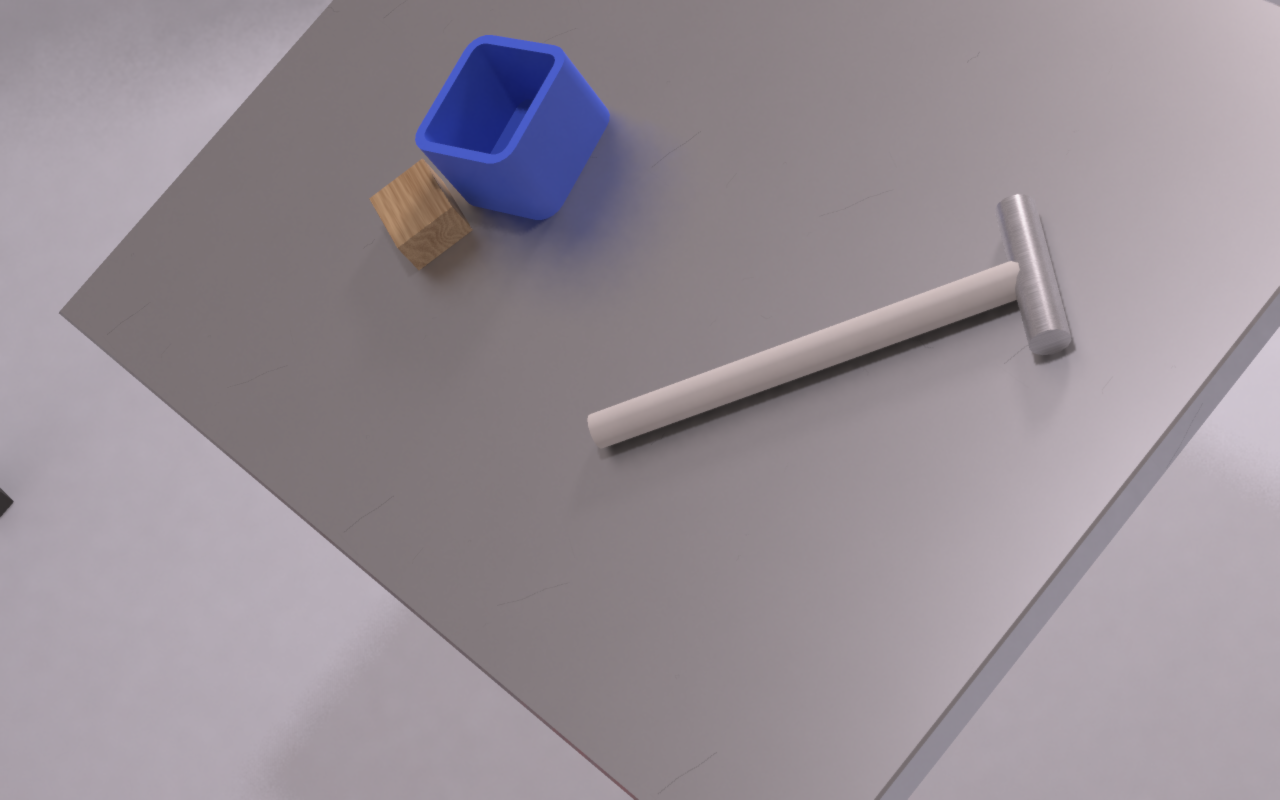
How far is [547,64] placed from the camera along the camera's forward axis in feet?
5.412

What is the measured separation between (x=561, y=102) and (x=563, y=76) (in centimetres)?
1.9

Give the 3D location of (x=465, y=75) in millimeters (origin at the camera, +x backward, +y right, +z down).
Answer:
(-1671, -131, -243)

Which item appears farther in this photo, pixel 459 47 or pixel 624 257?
pixel 459 47

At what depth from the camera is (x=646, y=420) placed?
149.1 centimetres

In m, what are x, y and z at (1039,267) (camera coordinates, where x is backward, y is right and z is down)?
(-1.405, 0.252, -0.084)

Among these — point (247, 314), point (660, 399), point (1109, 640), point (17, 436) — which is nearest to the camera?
point (660, 399)

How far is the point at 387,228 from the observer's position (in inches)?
66.06

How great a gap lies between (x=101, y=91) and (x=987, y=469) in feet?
7.391

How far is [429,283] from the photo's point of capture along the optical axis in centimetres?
167.5

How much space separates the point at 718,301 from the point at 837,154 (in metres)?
0.135

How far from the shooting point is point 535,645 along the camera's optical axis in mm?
1464

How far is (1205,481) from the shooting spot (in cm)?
219.6

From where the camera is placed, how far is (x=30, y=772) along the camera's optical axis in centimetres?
270.1

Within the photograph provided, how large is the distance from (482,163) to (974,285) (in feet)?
1.277

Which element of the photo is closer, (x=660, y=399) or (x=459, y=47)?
(x=660, y=399)

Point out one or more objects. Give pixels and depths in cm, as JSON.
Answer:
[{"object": "block", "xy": [420, 214], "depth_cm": 166.9}, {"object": "hammer", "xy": [869, 332], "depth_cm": 144.1}]

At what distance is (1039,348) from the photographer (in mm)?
1392
